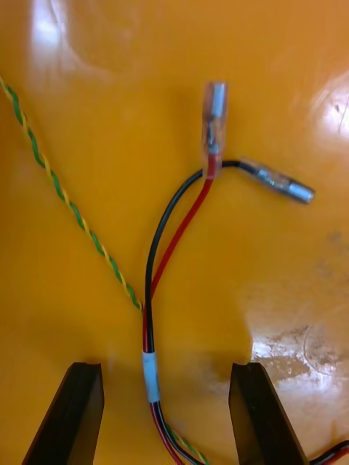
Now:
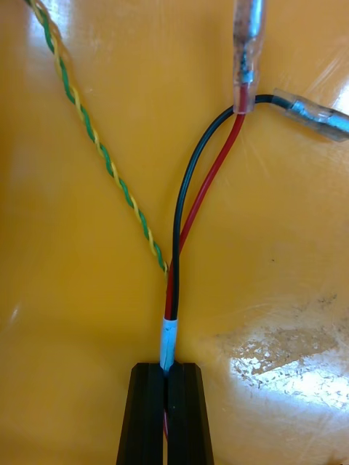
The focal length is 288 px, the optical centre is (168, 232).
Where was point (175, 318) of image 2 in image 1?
[153, 351]
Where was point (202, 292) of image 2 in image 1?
[180, 326]
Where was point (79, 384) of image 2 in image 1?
hidden
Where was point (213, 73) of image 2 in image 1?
[185, 137]
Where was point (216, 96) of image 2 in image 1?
[188, 158]
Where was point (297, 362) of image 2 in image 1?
hidden
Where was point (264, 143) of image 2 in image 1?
[233, 198]
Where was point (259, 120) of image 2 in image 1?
[228, 178]
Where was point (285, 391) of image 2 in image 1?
hidden
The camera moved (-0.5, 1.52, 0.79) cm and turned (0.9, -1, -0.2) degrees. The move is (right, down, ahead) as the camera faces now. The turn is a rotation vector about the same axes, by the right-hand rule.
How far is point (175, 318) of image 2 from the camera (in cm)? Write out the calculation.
Same point in image 1: (153, 351)
Lens distortion: small
With the camera's turn undone = (153, 351) rotated by (-0.9, 1, 0.2) degrees = (158, 356)
Parallax in y = 356 - 318 = 38 px
Pixels from centre = 356 - 232 = 124 px
Depth = (focal length * move down - pixels from centre * move ahead) / parallax = (288 * 1.52 - 124 * 0.79) / 38 = (437.76 - 97.96) / 38 = 339.8 / 38 = 8.9 cm
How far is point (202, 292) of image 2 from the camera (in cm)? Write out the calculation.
Same point in image 1: (180, 326)
Lens distortion: small
With the camera's turn undone = (180, 326) rotated by (-0.9, 1, 0.2) degrees = (185, 331)
Parallax in y = 331 - 292 = 39 px
Pixels from centre = 331 - 232 = 99 px
Depth = (focal length * move down - pixels from centre * move ahead) / parallax = (288 * 1.52 - 99 * 0.79) / 39 = (437.76 - 78.21) / 39 = 359.55 / 39 = 9.2 cm
